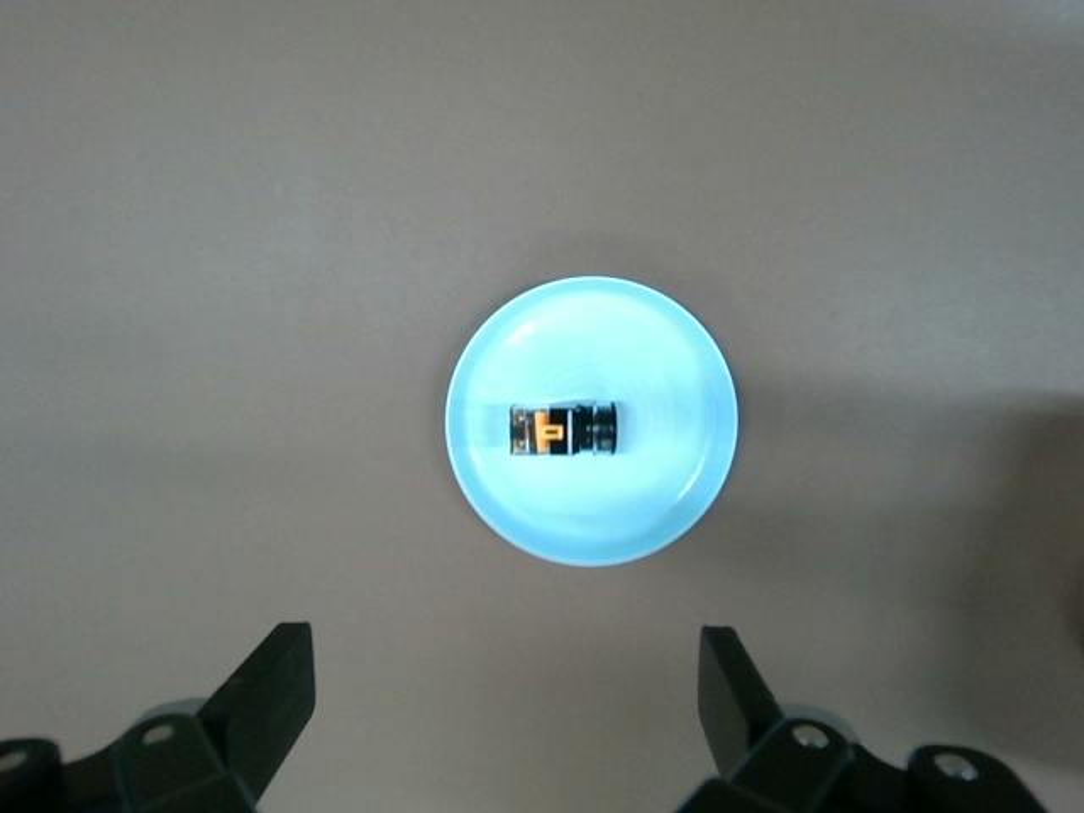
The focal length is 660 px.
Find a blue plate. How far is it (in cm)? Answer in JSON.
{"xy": [578, 339], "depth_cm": 42.3}
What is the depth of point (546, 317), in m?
0.42
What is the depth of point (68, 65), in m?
0.42
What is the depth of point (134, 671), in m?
0.47
